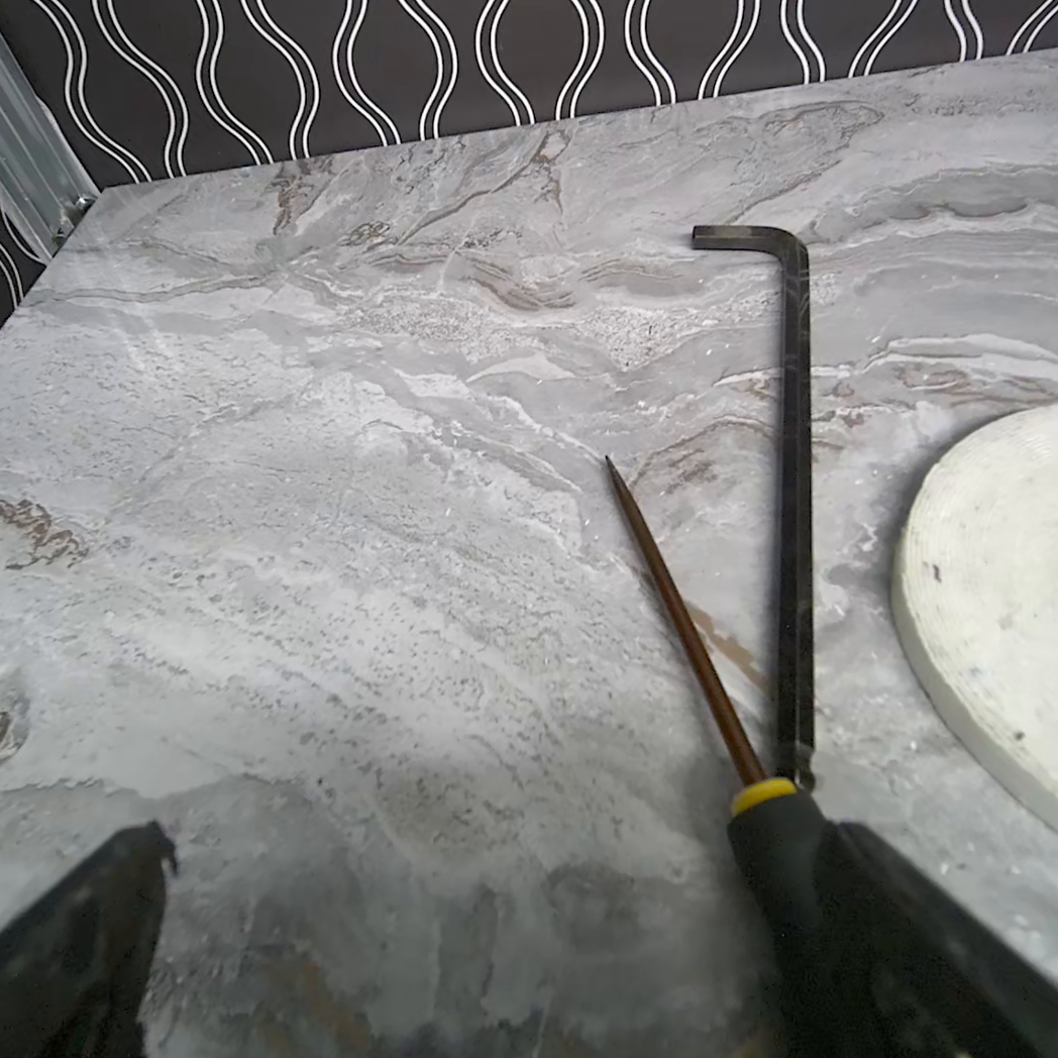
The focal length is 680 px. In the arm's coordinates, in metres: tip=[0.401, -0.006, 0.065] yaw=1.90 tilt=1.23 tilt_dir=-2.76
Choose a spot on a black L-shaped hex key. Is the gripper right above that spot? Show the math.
Black L-shaped hex key: pixel (770, 240)
Spot straight below the gripper: (533, 966)
Offset right in the image: about 0.104 m
Offset up in the image: about 0.213 m
Image right, in the arm's axes = (cos(yaw), sin(yaw)) = (cos(1.90), sin(1.90)) = (-0.323, 0.946)
Image up, in the arm's axes = (-sin(yaw), cos(yaw)) = (-0.946, -0.323)
Move = offset right * image right + offset up * image up = 0.104 * (-0.323, 0.946) + 0.213 * (-0.946, -0.323) = (-0.235, 0.030) m
Target = tip + move = (0.401, -0.006) + (-0.235, 0.030) = (0.166, 0.024) m
Distance to move = sqrt((-0.235)^2 + 0.030^2) = 0.237 m
Lined up (within 0.02 m)? 0.237 >= 0.02, so no
